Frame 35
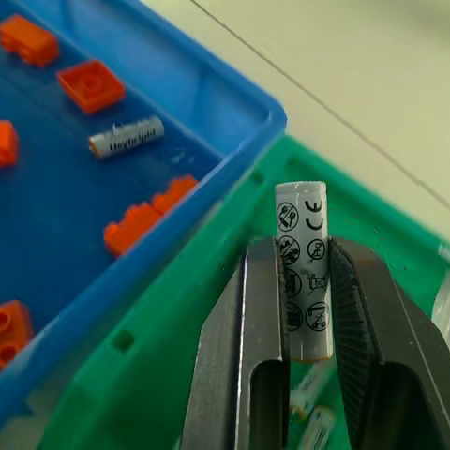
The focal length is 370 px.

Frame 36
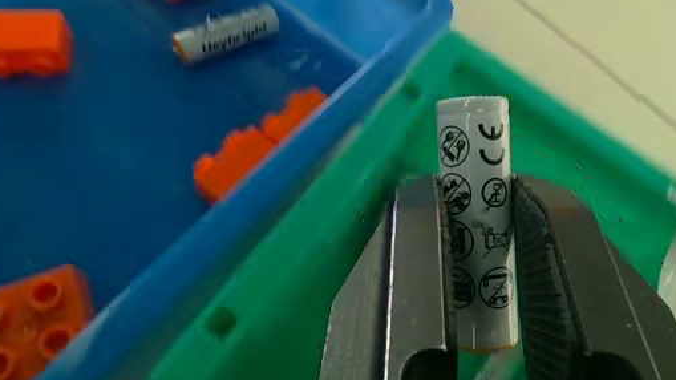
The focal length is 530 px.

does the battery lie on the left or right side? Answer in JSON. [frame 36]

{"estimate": "left"}

